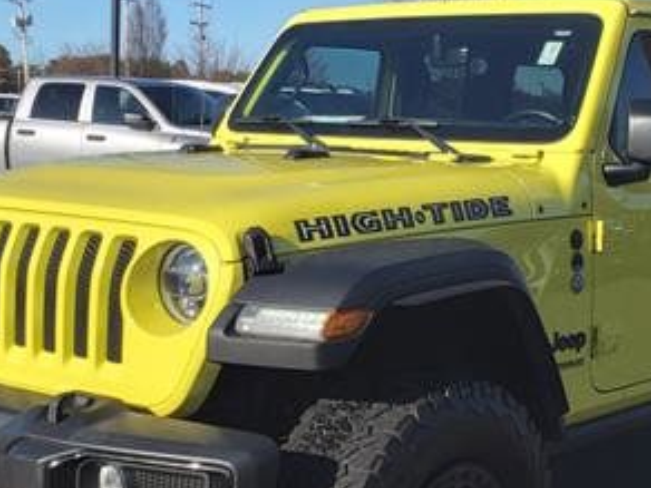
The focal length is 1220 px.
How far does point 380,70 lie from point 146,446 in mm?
2058

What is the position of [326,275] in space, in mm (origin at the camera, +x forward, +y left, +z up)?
(2864, -4, -73)

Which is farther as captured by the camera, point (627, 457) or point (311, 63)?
point (627, 457)

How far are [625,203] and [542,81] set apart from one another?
1.60 feet

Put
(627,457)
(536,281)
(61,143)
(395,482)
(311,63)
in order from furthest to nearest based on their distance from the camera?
(61,143)
(627,457)
(311,63)
(536,281)
(395,482)

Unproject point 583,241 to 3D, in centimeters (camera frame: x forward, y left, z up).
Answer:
(369, -79, 1)

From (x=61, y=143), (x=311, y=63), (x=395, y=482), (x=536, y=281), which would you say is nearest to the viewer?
(x=395, y=482)

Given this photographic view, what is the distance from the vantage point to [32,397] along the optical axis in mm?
3154

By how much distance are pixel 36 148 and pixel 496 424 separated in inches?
479

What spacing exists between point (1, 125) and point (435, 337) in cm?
1262

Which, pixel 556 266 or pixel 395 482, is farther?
pixel 556 266

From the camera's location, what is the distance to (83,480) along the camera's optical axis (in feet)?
9.22

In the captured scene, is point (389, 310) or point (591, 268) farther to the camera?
point (591, 268)

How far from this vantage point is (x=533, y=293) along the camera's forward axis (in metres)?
3.48

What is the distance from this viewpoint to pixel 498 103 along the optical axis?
4022 mm

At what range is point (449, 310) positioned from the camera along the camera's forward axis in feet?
10.6

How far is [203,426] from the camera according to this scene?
2849 millimetres

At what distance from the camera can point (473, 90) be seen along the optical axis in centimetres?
412

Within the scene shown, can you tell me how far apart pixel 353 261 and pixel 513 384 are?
0.77m

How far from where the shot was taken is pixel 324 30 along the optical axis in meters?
4.73

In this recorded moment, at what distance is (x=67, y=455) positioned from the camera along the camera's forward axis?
2771 mm

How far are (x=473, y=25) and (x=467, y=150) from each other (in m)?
0.54

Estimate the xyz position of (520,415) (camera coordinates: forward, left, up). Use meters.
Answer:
(3.28, -0.53, -0.46)
